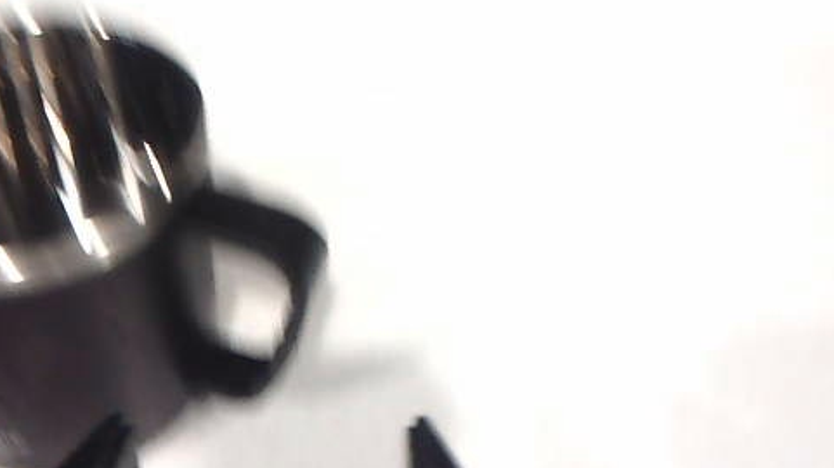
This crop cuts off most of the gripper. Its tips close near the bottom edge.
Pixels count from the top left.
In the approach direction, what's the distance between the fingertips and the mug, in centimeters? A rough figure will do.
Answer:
5 centimeters.
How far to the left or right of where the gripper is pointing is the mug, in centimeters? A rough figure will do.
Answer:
Left by 5 centimeters.
